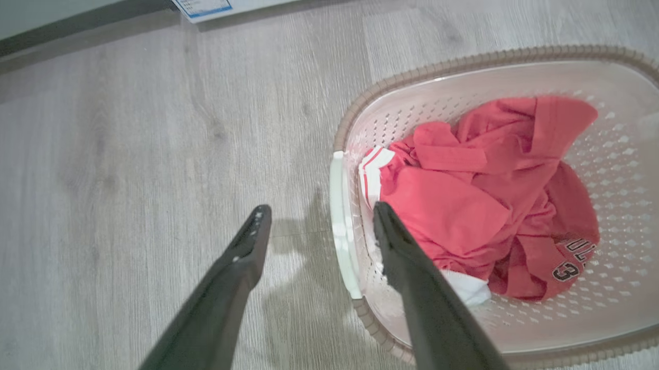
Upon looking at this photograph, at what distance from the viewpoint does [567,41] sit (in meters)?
0.352

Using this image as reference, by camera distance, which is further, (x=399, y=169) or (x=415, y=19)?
(x=415, y=19)

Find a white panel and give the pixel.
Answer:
[241,2]

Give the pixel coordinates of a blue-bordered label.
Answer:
[202, 3]

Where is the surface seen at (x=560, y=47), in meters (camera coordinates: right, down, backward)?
(0.193, -0.115, -0.203)

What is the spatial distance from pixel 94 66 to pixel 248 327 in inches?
20.34

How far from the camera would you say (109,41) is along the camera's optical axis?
0.439 m

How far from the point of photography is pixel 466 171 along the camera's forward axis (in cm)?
28.1

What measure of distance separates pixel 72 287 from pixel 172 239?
194mm

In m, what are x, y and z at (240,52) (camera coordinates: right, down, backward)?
(-0.141, -0.211, -0.403)

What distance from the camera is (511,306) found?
0.252 metres

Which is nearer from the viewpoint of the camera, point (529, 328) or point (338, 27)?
point (529, 328)

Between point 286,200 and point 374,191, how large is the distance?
5.51 inches

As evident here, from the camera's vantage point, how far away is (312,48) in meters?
0.389

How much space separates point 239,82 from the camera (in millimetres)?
398

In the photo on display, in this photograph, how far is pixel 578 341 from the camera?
196mm

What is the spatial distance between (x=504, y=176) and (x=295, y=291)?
0.292 metres

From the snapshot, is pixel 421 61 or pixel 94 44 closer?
pixel 421 61

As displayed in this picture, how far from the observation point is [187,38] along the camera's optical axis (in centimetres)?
41.8
